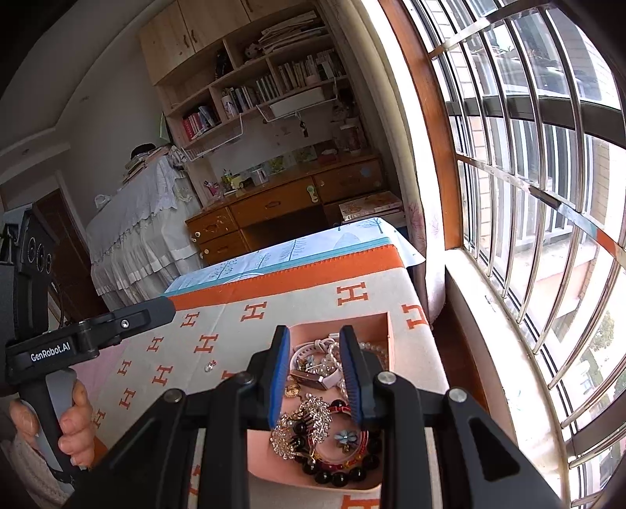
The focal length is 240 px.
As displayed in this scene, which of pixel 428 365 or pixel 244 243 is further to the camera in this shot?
pixel 244 243

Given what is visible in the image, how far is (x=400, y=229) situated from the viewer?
2.879ft

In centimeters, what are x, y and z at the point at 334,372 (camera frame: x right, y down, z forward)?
(2.1, 10.4, 22.6)

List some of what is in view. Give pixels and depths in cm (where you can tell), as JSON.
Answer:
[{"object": "crystal hair comb", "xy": [309, 418], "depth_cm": 19.1}, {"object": "rose-gold watch", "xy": [311, 380], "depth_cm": 22.8}, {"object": "dark bead bracelet", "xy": [341, 473]}, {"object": "pink box", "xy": [376, 325], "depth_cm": 24.9}, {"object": "small earring", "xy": [209, 367], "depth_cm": 31.9}]

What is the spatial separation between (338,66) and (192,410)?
5.045ft

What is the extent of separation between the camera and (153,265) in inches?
54.31

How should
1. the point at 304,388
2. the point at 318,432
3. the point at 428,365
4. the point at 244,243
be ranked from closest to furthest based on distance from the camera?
1. the point at 318,432
2. the point at 428,365
3. the point at 304,388
4. the point at 244,243

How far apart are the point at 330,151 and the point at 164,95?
50.96 inches

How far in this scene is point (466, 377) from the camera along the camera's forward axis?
70.7 cm

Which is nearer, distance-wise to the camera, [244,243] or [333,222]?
[333,222]

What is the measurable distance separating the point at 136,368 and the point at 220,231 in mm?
1062

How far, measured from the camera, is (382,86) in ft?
1.65

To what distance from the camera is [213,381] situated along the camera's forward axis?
29.6cm

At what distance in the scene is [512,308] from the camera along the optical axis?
53.6 cm

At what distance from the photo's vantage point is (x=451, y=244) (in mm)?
893

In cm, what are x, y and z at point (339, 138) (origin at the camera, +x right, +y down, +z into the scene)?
(15.6, -81.4, 132.7)

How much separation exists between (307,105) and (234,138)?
0.48 m

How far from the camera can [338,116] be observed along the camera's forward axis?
50.45 inches
